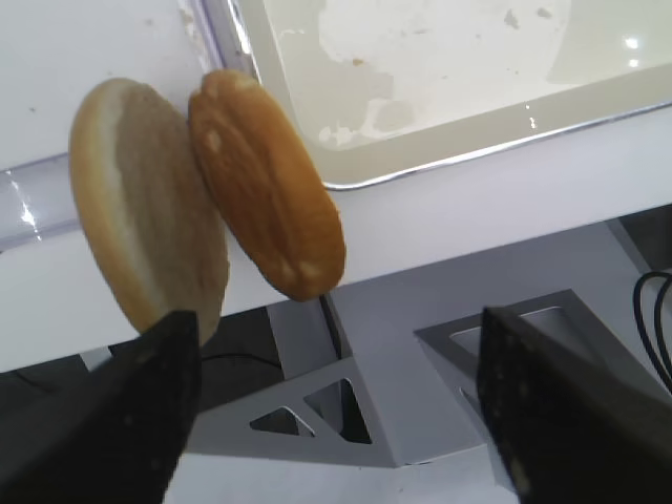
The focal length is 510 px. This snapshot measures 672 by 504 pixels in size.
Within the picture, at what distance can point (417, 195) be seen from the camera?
246 millimetres

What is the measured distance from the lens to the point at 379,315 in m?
0.537

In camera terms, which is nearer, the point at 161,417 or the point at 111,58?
the point at 161,417

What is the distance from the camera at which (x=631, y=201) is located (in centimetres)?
25.7

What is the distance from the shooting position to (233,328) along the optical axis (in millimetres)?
1145

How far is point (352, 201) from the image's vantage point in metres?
0.244

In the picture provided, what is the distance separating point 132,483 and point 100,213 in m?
0.074

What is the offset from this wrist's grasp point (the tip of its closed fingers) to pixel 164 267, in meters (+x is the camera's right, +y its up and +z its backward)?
(-0.052, 0.016, -0.030)

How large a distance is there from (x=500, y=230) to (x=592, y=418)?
0.193 metres

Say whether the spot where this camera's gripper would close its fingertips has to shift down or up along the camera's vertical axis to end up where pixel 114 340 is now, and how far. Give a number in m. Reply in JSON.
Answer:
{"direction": "down", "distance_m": 0.030}

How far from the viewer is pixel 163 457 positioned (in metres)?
0.099

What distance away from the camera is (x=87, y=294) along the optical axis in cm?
25.1

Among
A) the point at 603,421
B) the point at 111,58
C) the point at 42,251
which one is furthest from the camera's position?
the point at 42,251

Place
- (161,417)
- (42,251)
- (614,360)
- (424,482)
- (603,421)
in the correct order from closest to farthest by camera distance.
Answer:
(603,421) → (161,417) → (42,251) → (614,360) → (424,482)

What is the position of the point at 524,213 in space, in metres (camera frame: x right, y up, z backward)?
(0.093, 0.007, -0.255)

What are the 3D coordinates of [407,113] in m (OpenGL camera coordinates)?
(0.031, 0.050, -0.227)

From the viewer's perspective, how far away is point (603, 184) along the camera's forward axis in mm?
252

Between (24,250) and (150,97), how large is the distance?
0.114 m

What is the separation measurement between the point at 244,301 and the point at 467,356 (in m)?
0.236

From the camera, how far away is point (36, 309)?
0.826 ft

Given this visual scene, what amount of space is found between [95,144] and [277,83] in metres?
0.091

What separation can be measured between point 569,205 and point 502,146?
6.6 cm

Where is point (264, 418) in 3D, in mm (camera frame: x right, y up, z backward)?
(-48, -125, -339)

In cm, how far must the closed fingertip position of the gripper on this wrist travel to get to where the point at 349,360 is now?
38.5

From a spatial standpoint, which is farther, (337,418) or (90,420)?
(337,418)

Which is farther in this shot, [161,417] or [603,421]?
[161,417]

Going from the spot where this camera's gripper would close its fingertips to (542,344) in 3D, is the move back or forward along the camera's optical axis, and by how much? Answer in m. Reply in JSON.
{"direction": "back", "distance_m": 0.024}
